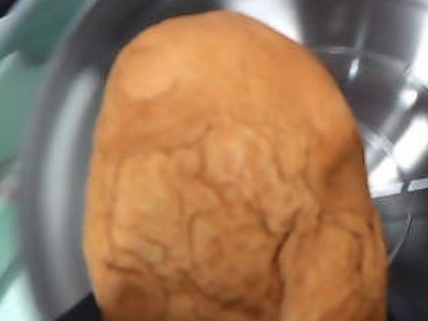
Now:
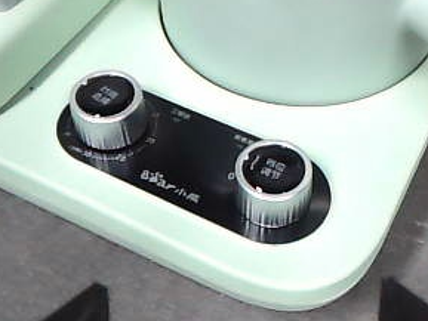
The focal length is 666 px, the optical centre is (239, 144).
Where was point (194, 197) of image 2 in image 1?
out of view
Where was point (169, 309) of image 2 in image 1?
out of view
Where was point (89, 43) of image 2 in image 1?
[12, 301]
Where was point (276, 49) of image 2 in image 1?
out of view
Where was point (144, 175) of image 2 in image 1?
out of view
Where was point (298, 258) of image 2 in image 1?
out of view
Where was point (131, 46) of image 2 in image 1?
hidden
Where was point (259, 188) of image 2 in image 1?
out of view
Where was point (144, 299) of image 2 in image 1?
out of view
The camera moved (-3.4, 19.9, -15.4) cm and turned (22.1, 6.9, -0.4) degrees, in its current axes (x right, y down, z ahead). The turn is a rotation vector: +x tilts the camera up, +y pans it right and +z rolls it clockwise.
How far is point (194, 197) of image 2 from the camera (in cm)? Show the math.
Match in image 1: out of view, so can't triangulate
Depth ≈ 29.2 cm
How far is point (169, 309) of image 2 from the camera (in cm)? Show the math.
Match in image 1: out of view, so can't triangulate
Depth ≈ 31.8 cm
